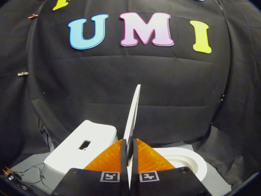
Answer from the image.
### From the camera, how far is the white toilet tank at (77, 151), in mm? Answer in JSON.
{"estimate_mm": 347}

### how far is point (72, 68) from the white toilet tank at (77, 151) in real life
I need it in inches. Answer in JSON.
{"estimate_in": 27.5}

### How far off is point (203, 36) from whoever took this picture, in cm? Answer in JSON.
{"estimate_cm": 62.0}

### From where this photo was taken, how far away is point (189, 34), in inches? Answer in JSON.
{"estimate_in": 24.9}

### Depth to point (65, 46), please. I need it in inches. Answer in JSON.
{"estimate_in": 28.5}

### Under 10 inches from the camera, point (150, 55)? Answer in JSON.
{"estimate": false}

